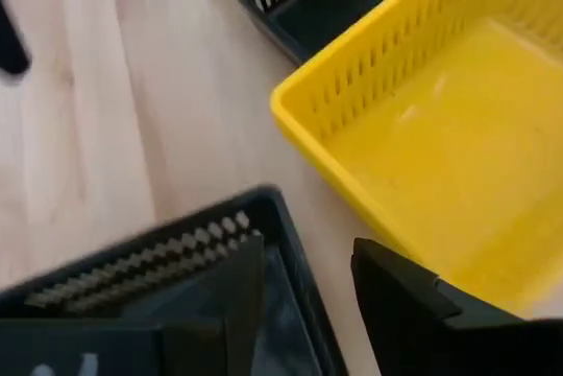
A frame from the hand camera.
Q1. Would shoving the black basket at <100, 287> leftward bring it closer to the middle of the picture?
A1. no

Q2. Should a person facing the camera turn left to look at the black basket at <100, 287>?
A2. no

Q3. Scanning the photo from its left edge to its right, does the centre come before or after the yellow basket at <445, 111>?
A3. before

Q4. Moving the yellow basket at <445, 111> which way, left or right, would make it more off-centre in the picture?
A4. right

